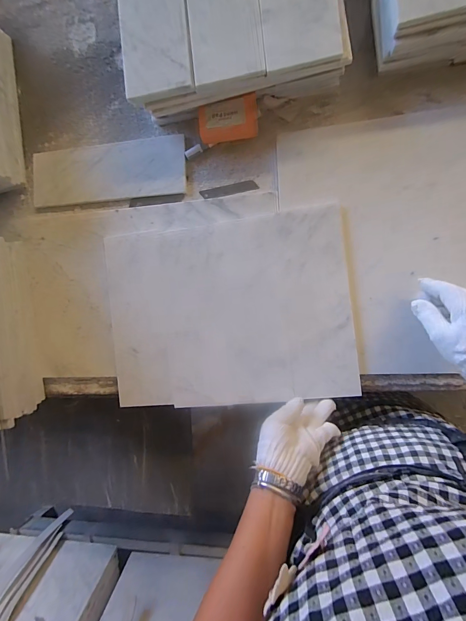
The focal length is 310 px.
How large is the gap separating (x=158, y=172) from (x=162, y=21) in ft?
0.657

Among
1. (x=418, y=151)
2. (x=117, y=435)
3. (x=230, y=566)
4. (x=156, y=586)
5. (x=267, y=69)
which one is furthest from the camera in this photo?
(x=156, y=586)

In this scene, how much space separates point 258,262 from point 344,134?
0.770 ft

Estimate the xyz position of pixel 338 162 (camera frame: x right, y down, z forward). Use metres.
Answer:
(0.162, -0.228, 0.484)

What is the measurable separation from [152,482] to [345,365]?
1.658ft

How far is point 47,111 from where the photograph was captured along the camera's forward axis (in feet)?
1.922

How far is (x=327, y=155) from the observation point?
488 mm

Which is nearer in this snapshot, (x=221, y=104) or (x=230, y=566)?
(x=230, y=566)

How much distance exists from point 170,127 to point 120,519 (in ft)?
5.161

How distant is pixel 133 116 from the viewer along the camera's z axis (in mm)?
564

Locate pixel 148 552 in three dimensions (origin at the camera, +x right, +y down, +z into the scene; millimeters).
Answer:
(-336, 967, 1253)

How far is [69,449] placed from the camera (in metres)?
0.726

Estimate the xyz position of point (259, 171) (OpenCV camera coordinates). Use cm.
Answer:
(4.4, -23.2, 52.3)

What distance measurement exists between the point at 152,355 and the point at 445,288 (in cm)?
45.3

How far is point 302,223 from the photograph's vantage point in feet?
1.589

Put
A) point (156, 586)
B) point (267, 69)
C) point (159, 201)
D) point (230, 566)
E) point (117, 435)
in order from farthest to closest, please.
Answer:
point (156, 586)
point (117, 435)
point (159, 201)
point (267, 69)
point (230, 566)

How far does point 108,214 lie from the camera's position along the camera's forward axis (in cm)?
56.2

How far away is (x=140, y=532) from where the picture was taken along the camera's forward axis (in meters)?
1.340

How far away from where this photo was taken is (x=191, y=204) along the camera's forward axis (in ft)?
1.768

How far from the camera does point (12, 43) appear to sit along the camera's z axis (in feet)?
1.929

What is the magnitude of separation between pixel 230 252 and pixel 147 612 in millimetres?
1245

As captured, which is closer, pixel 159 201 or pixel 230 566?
pixel 230 566

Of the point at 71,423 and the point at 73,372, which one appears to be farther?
the point at 71,423
